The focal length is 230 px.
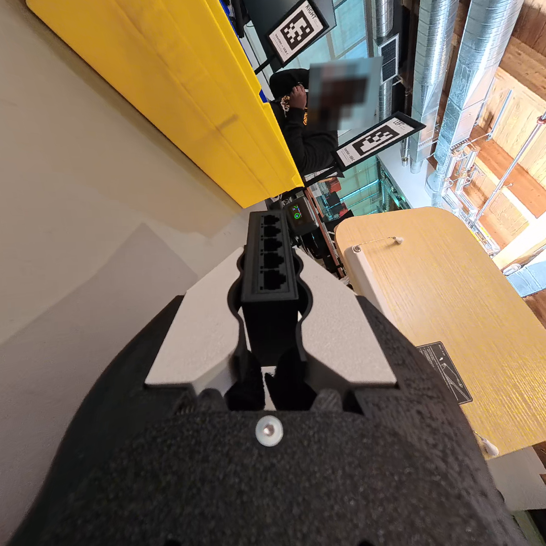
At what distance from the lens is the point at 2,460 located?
72mm

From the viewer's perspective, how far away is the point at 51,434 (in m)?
0.08

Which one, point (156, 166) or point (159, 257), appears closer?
point (159, 257)

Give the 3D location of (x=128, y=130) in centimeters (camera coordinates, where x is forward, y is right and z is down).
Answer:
(19.4, -12.3, -12.1)

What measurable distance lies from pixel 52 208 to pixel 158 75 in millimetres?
155

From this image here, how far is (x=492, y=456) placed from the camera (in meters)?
0.24

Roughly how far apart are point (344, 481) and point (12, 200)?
0.520 ft

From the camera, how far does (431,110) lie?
3.76 metres

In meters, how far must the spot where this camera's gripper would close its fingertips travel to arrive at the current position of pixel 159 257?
0.08

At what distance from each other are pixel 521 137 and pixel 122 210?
4944mm

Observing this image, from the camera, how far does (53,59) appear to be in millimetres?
153

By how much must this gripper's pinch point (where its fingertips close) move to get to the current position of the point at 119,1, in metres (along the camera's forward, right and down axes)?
(0.000, -0.101, -0.166)

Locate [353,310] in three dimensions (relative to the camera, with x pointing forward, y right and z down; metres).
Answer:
(0.087, 0.031, 0.014)

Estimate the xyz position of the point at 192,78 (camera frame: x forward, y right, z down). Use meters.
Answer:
(0.199, -0.070, -0.169)

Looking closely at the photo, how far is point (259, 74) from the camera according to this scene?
178.55 inches

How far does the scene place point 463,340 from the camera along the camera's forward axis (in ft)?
0.99

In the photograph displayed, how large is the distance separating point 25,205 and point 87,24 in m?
0.15

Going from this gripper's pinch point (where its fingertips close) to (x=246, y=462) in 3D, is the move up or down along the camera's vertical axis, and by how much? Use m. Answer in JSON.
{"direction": "down", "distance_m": 0.052}

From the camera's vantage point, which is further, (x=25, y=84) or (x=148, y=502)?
(x=25, y=84)

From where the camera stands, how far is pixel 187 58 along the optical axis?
7.31 inches

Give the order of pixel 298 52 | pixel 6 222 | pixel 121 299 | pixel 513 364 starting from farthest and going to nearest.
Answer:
pixel 298 52, pixel 513 364, pixel 121 299, pixel 6 222

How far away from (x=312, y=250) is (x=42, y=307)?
3.29m

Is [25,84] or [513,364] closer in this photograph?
[25,84]

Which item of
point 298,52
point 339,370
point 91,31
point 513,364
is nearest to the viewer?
point 339,370

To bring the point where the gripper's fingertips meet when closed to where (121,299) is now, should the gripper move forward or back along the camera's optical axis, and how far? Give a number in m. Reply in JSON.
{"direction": "back", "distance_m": 0.024}

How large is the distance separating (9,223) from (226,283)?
9.5 centimetres

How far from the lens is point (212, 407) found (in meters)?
0.06
